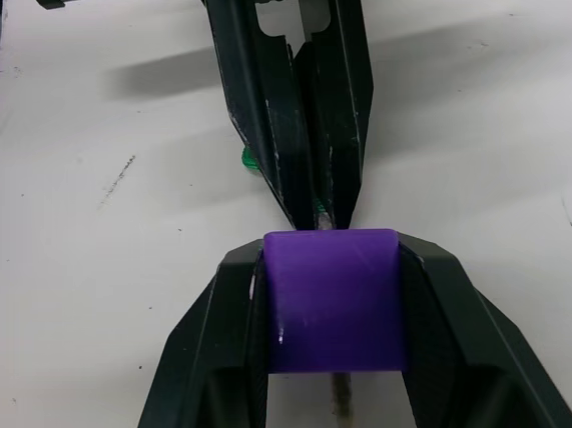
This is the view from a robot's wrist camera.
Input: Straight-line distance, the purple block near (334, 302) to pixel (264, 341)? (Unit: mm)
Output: Close to 16 mm.
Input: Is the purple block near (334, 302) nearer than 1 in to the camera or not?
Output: no
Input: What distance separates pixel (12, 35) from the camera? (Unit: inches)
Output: The camera is 6.1 in from pixel (12, 35).
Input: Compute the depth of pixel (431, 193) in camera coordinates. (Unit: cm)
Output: The depth is 11.5 cm.
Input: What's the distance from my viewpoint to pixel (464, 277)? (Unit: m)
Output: Roughly 0.070 m from the viewpoint.
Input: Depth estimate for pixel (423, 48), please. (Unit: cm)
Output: The depth is 13.6 cm.
